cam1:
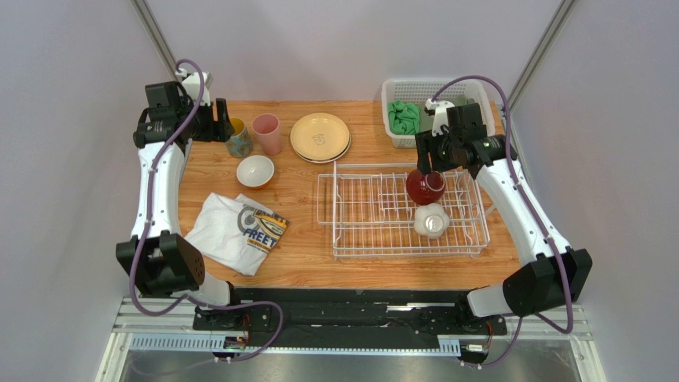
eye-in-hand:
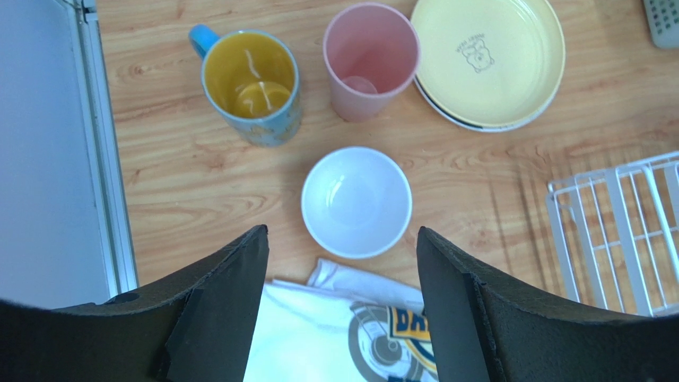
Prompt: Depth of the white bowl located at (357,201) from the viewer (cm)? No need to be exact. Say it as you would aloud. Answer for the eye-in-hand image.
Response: forty centimetres

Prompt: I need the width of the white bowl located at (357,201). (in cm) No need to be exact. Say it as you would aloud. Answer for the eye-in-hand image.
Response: twelve centimetres

